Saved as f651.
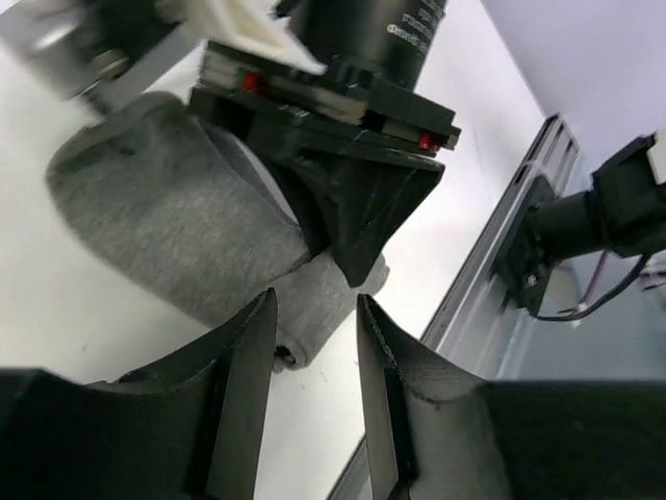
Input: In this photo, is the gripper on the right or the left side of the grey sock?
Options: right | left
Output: right
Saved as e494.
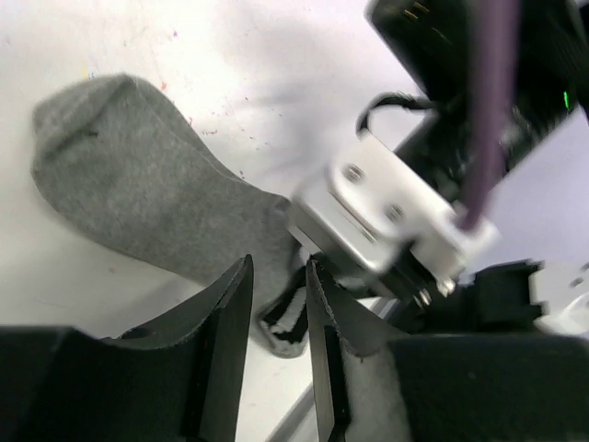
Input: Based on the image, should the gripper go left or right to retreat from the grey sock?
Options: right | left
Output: right
